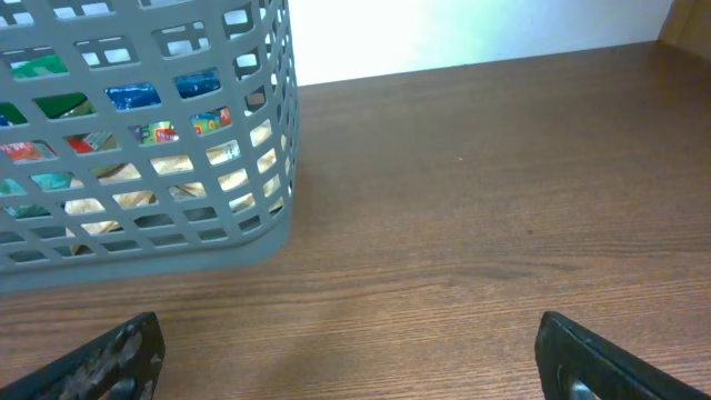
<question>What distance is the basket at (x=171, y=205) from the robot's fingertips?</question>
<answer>0.202 m</answer>
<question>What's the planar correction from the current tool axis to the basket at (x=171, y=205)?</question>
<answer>left 0.127 m, then down 0.037 m</answer>
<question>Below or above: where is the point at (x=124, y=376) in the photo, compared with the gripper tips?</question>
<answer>below</answer>
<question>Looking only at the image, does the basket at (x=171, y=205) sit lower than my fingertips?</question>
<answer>no</answer>
